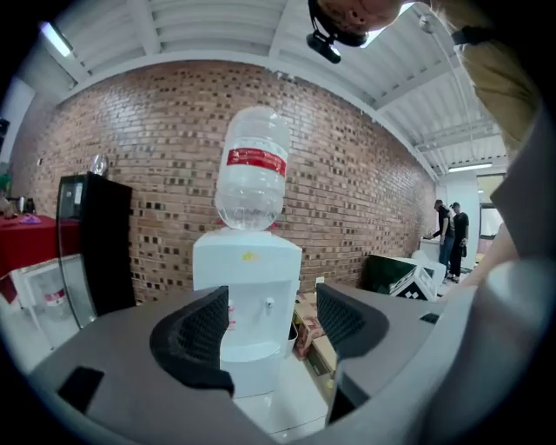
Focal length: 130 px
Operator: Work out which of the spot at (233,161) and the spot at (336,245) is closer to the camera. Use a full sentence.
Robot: Between the spot at (233,161) and the spot at (336,245), the one that comes first in depth is the spot at (233,161).
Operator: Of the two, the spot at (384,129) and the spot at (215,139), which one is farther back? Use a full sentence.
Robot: Of the spot at (384,129) and the spot at (215,139), the more remote from the camera is the spot at (384,129).
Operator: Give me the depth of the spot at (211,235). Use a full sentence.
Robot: The range from the camera to the spot at (211,235) is 35.9 cm.
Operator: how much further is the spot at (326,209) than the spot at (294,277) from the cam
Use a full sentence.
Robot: The spot at (326,209) sits deeper in the scene than the spot at (294,277), by 73.2 cm.
